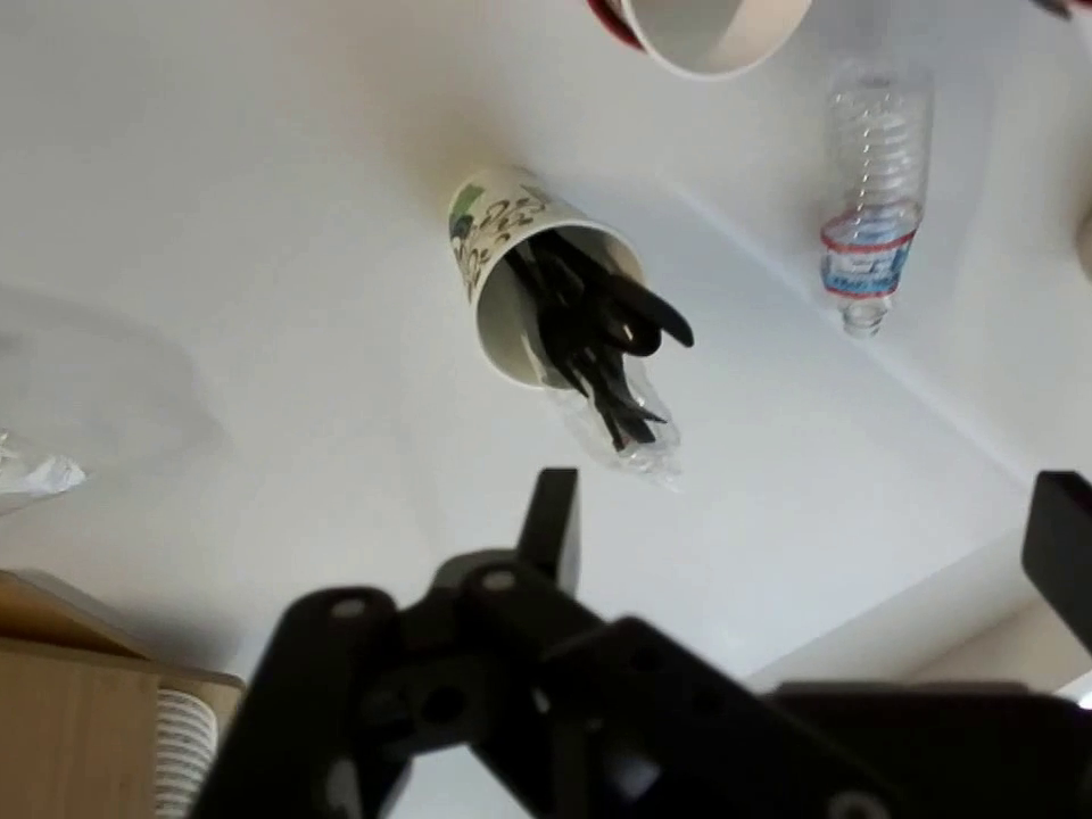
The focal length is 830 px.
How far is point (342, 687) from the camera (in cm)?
9.3
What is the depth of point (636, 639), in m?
0.10
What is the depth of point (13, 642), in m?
0.47
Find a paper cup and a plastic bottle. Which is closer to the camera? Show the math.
Paper cup: at (507, 208), depth ≈ 40.8 cm
Plastic bottle: at (882, 94), depth ≈ 51.4 cm
Compare the depths: 40.8 < 51.4
Answer: paper cup
